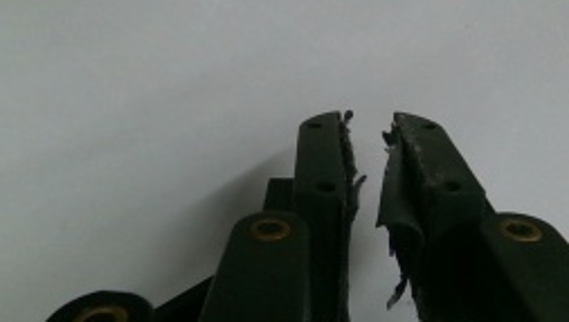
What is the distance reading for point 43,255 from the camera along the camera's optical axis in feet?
0.356

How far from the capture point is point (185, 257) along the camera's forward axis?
0.113 metres

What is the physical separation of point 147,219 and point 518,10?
0.487 ft

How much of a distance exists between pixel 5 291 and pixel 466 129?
0.122m

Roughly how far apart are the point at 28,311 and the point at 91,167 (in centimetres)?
3.3

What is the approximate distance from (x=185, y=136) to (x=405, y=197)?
64 millimetres

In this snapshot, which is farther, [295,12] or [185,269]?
[295,12]

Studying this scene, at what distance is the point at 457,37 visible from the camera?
0.160 m

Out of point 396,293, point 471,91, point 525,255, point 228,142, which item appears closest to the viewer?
point 525,255

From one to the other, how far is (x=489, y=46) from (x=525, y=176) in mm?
50

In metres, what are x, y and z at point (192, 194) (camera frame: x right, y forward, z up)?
(-0.022, 0.120, -0.008)

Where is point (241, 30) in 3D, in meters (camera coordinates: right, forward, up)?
(-0.013, 0.146, 0.039)

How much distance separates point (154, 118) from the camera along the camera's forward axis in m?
0.128

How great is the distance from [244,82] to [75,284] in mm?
65

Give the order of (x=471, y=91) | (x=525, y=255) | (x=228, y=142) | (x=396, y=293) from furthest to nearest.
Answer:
(x=471, y=91) → (x=228, y=142) → (x=396, y=293) → (x=525, y=255)

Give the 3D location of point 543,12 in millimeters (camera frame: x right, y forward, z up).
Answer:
(98, 174, 56)

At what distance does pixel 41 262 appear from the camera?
10.8 centimetres

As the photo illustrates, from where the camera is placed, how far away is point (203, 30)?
0.143m

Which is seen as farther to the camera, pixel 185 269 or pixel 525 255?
pixel 185 269

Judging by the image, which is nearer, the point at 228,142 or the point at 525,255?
the point at 525,255

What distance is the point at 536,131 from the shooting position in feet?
0.478

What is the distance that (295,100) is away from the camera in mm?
137

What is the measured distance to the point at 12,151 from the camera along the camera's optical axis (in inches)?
4.64
